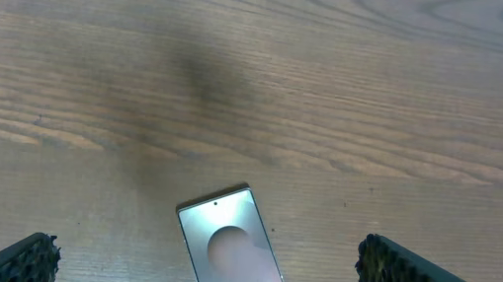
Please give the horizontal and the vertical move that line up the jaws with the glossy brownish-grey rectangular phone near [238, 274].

Right by 2.5 centimetres, then down by 16.6 centimetres.

